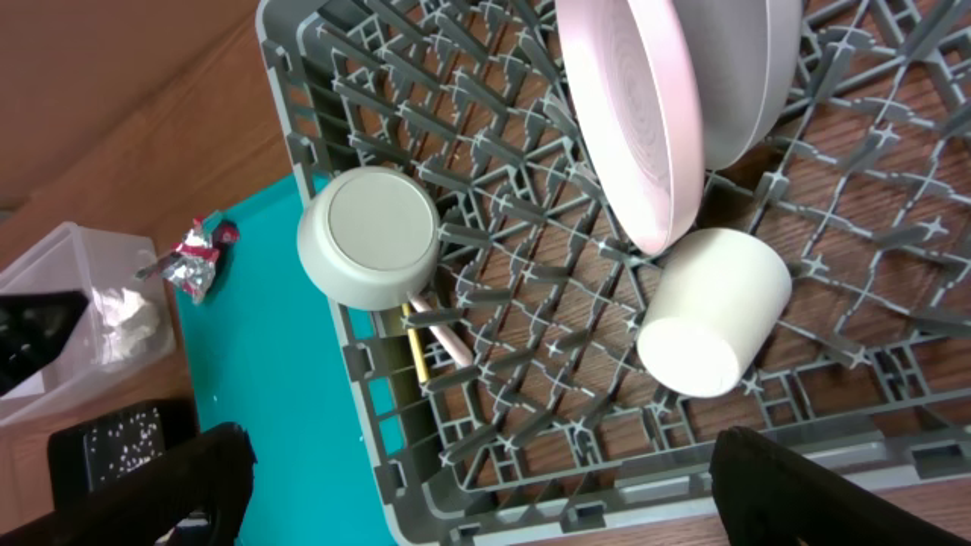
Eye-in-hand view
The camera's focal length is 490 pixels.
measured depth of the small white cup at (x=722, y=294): 27 cm.
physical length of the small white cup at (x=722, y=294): 10 cm.
